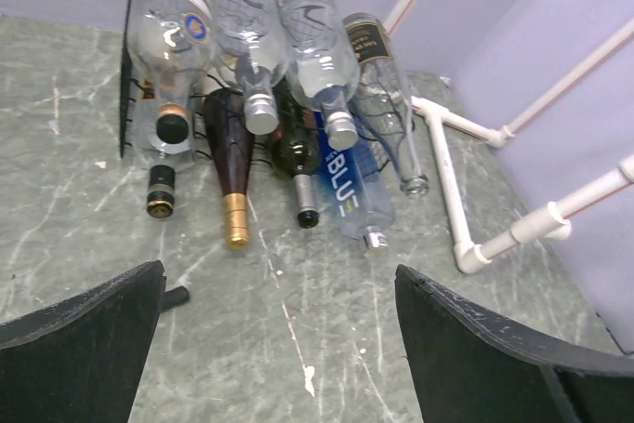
(1) Across the image, toward the labelled bottle at (291, 143), which way does the blue-and-gold round badge need to go? Left or right?
Solution: right
(2) To bring the blue-and-gold round badge over to the wine bottle at (231, 139), does the robot need to move it down or up in the image?
Solution: down
(3) Is the wine bottle at (231, 139) to the right of the robot's fingers?
Solution: no
(4) Assuming the blue-and-gold round badge stays put, should the labelled bottle at (291, 143) be carried down or up in the picture to reach it?
Solution: up
